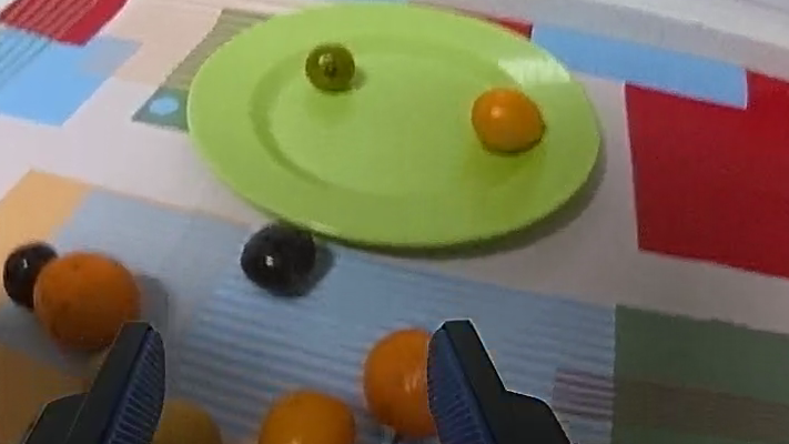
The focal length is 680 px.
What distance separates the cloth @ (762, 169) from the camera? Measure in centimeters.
Roughly 33.7 centimeters.
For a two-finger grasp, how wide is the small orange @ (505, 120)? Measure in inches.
Roughly 1.4 inches.
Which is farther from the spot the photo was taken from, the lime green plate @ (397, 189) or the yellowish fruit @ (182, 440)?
The lime green plate.
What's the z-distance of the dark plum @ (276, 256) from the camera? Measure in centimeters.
Roughly 26.9 centimeters.
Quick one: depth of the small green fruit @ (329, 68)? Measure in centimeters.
Roughly 38.0 centimeters.
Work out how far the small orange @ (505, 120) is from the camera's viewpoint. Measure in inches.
Roughly 13.1 inches.
